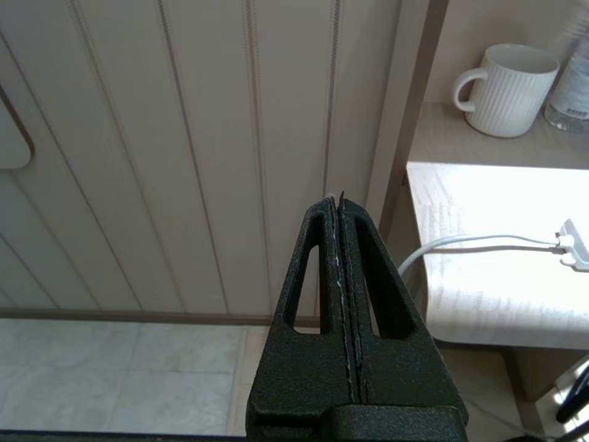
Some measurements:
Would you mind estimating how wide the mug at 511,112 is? roughly 10.9 centimeters
